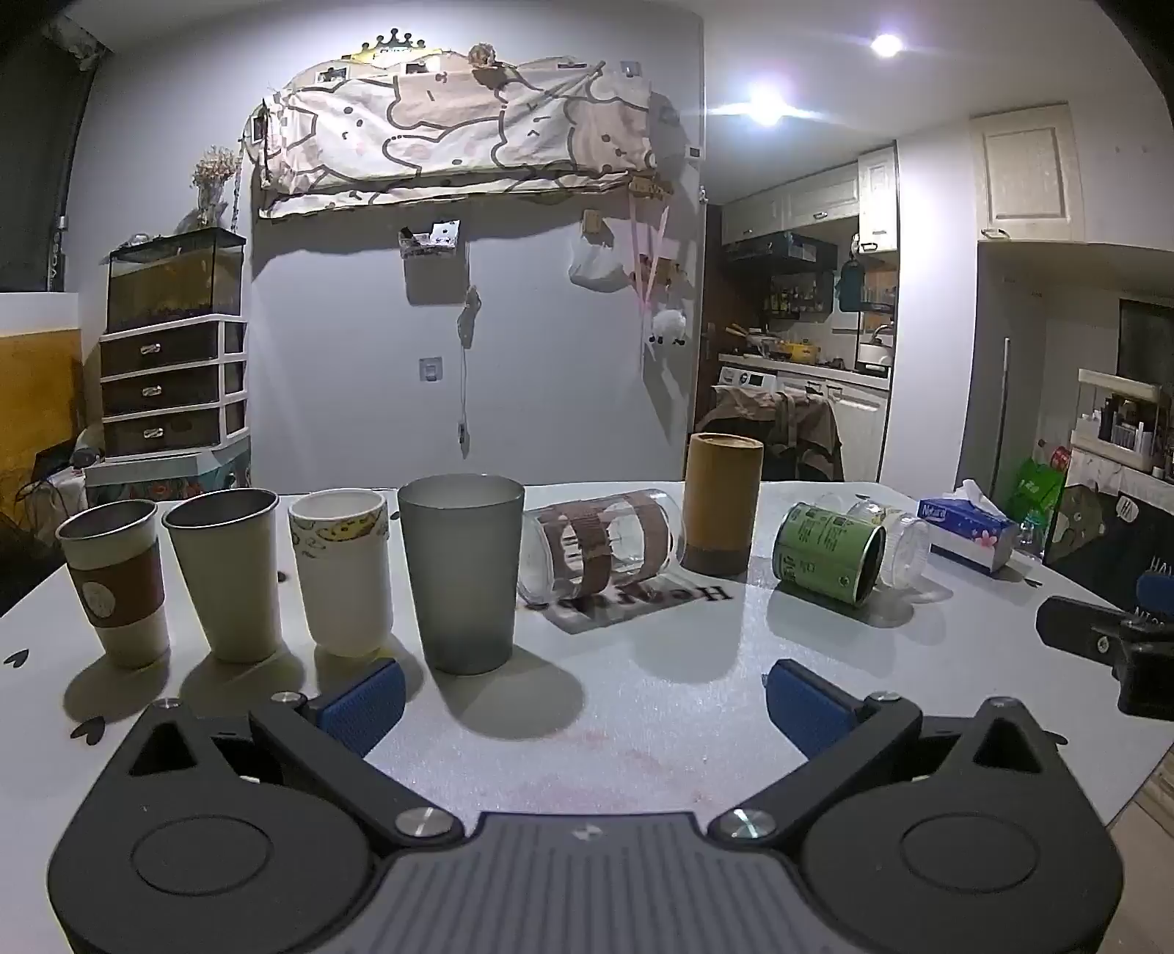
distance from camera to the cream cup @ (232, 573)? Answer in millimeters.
286
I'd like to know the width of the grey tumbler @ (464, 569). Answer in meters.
0.064
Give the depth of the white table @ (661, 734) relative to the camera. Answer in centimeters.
28.8
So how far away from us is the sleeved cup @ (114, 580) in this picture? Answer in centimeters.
25.5
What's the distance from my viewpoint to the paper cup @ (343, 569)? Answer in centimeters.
30.5
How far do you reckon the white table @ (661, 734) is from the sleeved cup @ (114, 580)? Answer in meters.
0.356
